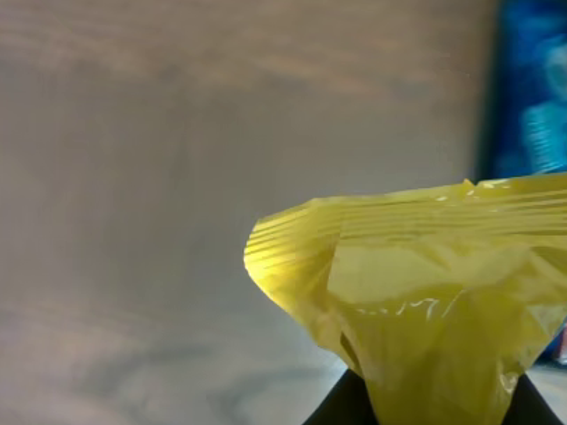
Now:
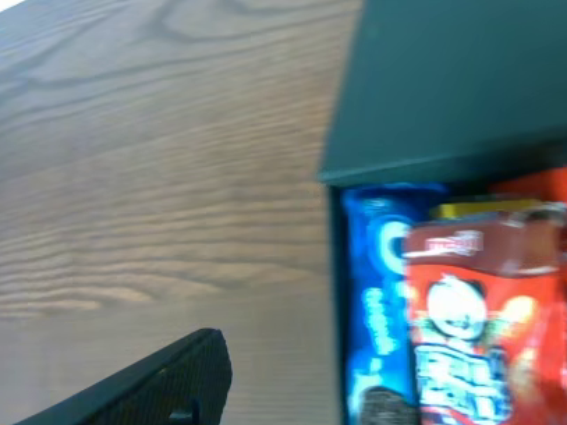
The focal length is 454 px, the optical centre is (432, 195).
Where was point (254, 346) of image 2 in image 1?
[295, 157]
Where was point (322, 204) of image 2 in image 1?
[413, 21]
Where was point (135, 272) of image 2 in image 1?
[136, 39]
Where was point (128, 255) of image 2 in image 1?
[127, 16]
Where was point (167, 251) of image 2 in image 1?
[189, 25]
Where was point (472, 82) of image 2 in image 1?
out of view
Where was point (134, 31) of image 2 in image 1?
out of view
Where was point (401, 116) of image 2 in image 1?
out of view
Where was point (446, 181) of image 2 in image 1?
out of view
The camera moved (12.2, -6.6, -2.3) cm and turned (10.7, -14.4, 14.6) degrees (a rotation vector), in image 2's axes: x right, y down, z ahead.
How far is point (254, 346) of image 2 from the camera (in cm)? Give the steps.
Match in image 1: (295, 157)
Lens distortion: small
With the camera's turn undone = (295, 157) rotated by (-10.7, 14.4, -14.6) degrees = (417, 262)
Disparity in x = 417 - 254 = 163 px
Pixels from centre = 417 - 432 = -15 px
Depth = (focal length * move right - pixels from centre * move ahead) / disparity = (454 * 12.2 - (-15) * (-2.3)) / 163 = (5538.8 - 34.5) / 163 = 5504.3 / 163 = 33.8 cm
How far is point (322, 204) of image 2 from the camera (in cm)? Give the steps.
Match in image 1: (413, 21)
Lens distortion: small
With the camera's turn undone = (413, 21) rotated by (-10.7, 14.4, -14.6) degrees = (494, 107)
Disparity in x = 494 - 322 = 172 px
Pixels from centre = 494 - 432 = 62 px
Depth = (focal length * move right - pixels from centre * move ahead) / disparity = (454 * 12.2 - 62 * (-2.3)) / 172 = (5538.8 - (-142.6)) / 172 = 5681.4 / 172 = 33.0 cm
